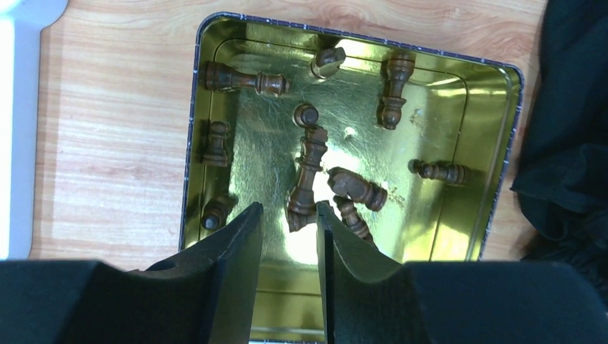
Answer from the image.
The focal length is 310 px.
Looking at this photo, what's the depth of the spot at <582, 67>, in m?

0.197 m

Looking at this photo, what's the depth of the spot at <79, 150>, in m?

0.196 m

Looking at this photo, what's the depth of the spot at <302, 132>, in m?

0.207 m

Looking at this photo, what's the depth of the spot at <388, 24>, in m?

0.201 m

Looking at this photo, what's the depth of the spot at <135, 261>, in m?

0.214 m

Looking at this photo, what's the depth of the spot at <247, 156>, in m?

0.207 m

